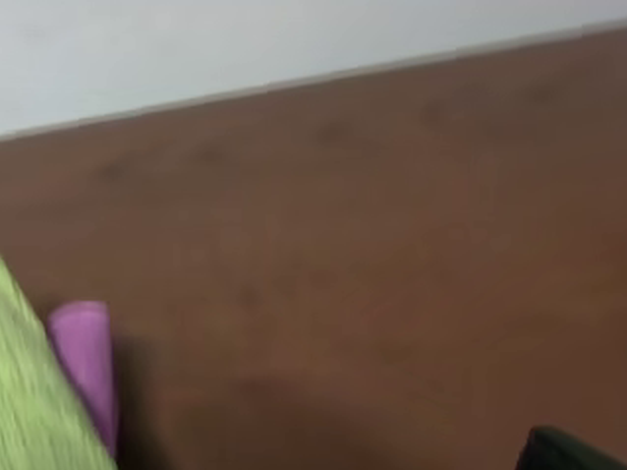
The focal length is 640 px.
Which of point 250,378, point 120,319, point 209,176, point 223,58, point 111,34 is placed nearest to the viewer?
point 250,378

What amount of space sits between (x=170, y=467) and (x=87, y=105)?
410 millimetres

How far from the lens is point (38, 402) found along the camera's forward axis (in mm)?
231

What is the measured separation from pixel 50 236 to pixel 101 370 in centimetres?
22.4

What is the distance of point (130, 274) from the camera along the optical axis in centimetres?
43.8

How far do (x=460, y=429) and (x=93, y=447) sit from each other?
0.195 metres

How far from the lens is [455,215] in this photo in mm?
481

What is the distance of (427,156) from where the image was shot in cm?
54.2

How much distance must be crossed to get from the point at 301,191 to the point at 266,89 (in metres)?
0.183

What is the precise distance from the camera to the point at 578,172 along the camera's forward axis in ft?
1.701

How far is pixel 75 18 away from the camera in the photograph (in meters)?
0.570

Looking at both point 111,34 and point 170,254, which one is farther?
point 111,34

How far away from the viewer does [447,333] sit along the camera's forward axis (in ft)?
1.296

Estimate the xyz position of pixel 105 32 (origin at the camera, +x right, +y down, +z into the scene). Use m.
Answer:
(-0.198, -0.193, 0.584)

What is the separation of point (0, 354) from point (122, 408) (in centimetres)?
12.2

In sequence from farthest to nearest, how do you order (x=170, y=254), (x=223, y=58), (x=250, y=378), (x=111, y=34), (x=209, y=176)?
(x=223, y=58) → (x=111, y=34) → (x=209, y=176) → (x=170, y=254) → (x=250, y=378)

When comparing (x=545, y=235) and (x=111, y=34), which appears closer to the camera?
(x=545, y=235)

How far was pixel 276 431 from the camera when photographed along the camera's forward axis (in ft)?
1.122

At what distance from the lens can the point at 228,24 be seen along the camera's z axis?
61.6 centimetres

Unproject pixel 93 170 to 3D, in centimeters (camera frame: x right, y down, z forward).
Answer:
(-19.4, -5.7, 54.0)

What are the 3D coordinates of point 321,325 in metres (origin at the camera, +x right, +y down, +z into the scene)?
(0.003, 0.056, 0.399)

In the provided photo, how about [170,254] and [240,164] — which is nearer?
[170,254]

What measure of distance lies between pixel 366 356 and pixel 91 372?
16.6cm
